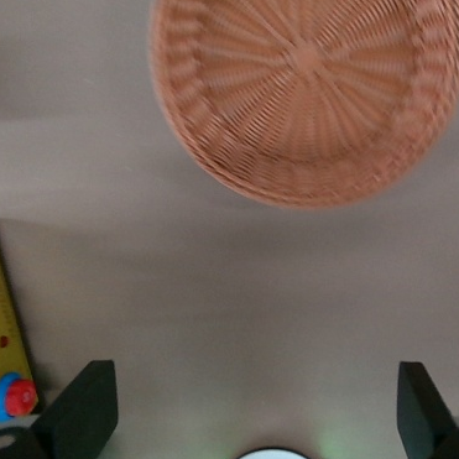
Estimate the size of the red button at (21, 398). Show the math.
True size ≈ 4.1 cm
Opposite edges: (21, 380), (21, 416)
Size in the image = 416 - 380 = 36 px
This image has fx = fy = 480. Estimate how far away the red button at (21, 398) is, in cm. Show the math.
Distance from the camera = focal length × true size / size in the image = 480 × 4.1 / 36 = 54.7 cm
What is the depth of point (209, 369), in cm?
62.7
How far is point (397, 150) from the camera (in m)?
0.489
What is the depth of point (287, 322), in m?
0.603
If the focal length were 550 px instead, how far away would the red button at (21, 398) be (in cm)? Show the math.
Distance from the camera = focal length × true size / size in the image = 550 × 4.1 / 36 = 62.6 cm
